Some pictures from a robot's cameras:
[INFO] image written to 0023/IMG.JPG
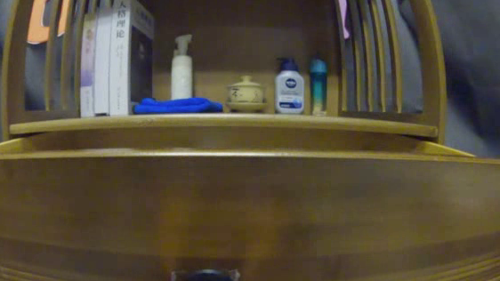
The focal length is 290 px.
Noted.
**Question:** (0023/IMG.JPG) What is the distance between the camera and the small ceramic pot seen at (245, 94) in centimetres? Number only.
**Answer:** 61.6

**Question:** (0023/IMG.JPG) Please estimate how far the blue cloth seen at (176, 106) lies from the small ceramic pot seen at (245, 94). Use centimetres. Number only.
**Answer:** 15.6

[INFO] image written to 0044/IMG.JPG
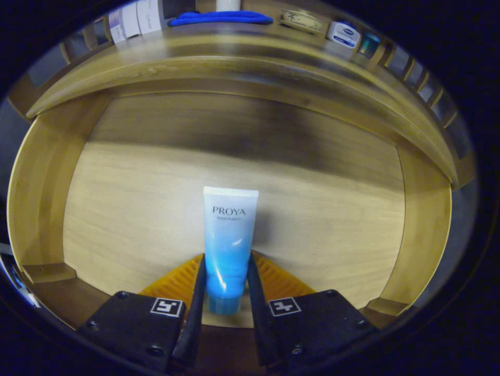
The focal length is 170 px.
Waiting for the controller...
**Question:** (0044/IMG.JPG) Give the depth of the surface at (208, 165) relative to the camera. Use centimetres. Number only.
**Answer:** 14.9

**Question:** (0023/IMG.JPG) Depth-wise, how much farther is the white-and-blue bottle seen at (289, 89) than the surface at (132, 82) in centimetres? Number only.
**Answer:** 12.6

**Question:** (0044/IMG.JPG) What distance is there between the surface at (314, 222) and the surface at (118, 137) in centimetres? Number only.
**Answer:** 23.9

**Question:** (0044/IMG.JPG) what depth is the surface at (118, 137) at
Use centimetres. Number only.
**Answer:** 14.3

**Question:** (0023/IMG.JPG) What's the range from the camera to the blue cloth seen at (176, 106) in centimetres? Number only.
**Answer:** 54.5

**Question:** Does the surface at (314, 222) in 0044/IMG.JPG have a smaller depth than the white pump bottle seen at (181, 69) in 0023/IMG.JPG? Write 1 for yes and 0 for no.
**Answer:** 1

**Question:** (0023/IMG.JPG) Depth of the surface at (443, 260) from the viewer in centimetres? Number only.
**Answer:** 15.8

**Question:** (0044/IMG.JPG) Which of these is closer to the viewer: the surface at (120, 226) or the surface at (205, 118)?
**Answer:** surface at (120, 226)

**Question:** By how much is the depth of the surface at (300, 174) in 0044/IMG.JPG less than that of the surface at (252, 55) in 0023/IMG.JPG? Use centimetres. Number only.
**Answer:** 51.1

